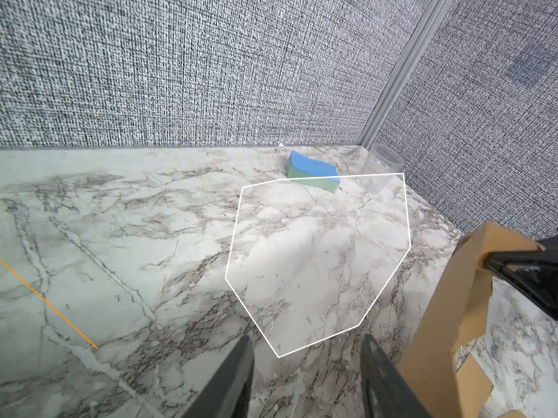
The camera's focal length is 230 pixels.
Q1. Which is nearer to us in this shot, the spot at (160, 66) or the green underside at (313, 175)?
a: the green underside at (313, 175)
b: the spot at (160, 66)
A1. b

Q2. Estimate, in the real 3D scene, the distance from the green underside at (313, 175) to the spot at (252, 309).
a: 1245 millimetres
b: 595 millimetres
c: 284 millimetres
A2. c

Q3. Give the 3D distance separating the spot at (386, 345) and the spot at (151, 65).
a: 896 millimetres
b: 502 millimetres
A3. b

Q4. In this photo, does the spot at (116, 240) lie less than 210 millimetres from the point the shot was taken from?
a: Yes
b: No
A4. b

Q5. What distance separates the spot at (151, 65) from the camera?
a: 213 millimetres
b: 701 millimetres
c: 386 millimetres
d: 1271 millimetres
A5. c

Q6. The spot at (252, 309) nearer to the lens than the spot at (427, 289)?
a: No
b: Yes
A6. b

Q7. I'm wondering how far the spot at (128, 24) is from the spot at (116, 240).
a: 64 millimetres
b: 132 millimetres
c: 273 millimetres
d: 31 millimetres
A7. c

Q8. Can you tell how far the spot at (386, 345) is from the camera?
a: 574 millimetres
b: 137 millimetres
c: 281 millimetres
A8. c

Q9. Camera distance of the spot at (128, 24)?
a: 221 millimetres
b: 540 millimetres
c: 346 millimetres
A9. c

